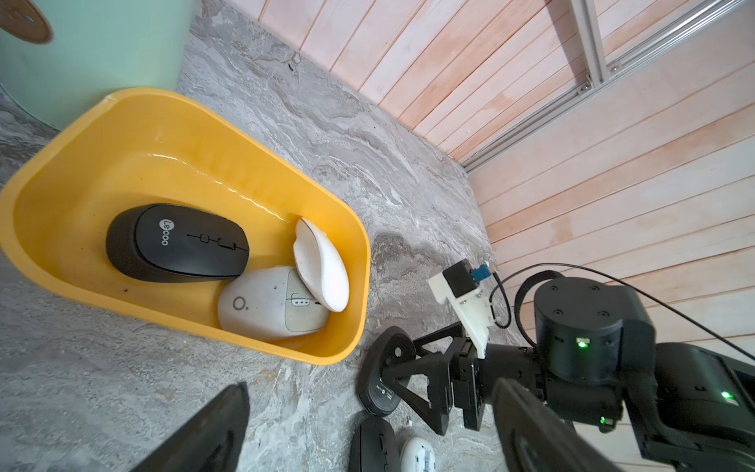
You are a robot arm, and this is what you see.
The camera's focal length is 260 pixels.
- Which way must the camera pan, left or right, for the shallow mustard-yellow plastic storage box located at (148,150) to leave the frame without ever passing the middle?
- right
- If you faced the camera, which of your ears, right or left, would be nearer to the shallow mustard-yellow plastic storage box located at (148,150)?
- right
